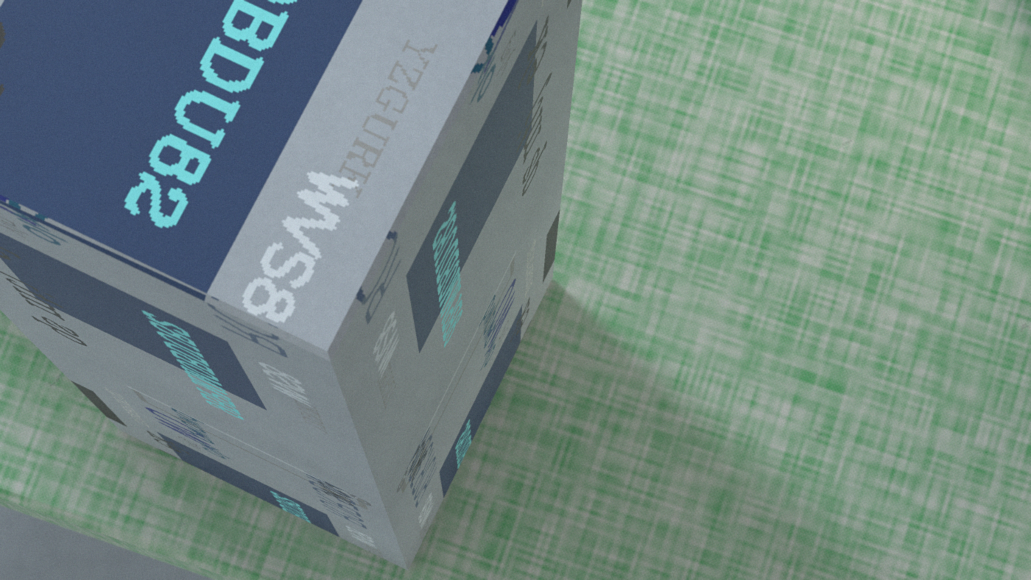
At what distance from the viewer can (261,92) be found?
0.825ft

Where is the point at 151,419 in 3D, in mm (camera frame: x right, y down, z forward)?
(-69, 25, 409)

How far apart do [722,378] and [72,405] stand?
0.14 meters

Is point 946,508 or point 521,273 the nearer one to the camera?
point 521,273

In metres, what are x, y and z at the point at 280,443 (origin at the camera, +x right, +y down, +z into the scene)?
(-0.038, 0.025, 0.346)

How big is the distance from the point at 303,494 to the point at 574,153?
0.12 m

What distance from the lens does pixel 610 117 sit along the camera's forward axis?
485 mm

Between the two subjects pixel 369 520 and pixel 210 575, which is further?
pixel 210 575

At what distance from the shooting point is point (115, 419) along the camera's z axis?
1.460 feet

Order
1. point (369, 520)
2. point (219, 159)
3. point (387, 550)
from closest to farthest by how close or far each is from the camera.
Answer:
point (219, 159), point (369, 520), point (387, 550)

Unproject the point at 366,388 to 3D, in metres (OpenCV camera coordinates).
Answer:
(-0.019, 0.013, 0.281)

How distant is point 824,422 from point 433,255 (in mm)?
203

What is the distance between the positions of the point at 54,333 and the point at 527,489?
144 millimetres

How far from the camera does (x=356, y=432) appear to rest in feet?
0.96

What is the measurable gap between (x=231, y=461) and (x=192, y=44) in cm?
17.3

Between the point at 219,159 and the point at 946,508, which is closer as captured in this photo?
the point at 219,159

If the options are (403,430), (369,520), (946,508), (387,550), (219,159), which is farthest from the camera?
(946,508)

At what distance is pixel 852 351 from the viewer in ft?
1.55

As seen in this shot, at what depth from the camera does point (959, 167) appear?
0.48 metres

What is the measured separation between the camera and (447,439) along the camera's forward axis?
1.357 feet

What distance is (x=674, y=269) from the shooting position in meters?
0.48

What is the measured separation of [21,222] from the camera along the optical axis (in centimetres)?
25.5
